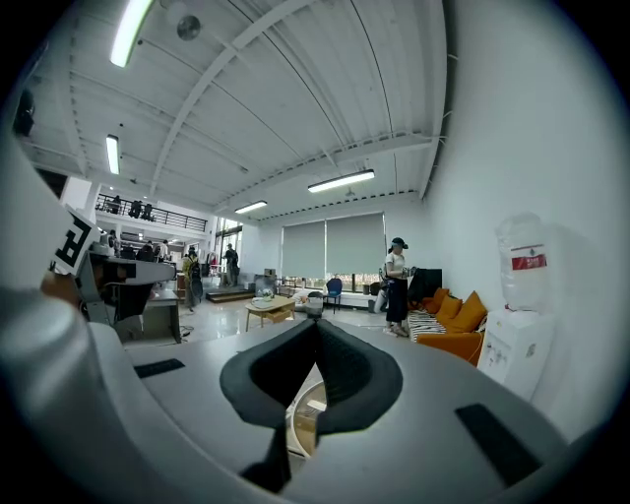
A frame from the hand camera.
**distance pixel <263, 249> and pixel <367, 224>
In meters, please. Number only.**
3.80

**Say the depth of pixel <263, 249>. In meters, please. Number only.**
5.42

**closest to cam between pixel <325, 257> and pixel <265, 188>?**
pixel <265, 188>

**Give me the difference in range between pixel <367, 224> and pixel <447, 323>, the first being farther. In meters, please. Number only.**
2.55

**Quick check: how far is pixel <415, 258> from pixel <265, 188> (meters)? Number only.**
3.55

